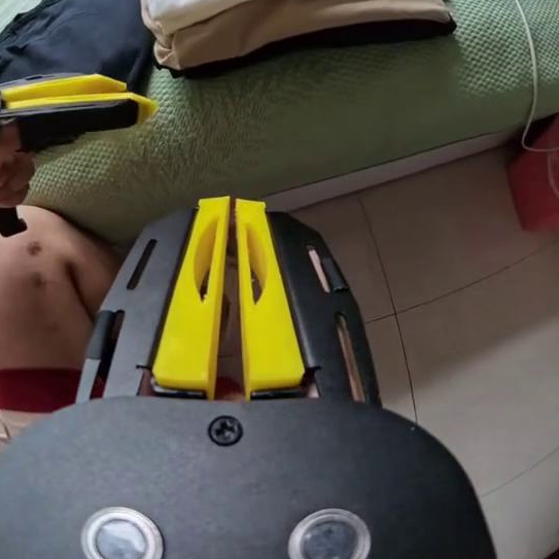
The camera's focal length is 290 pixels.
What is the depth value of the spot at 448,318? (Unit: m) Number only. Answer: 0.651
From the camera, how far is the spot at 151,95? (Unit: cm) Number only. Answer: 21.9
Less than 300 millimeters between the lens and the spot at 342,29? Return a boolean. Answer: True
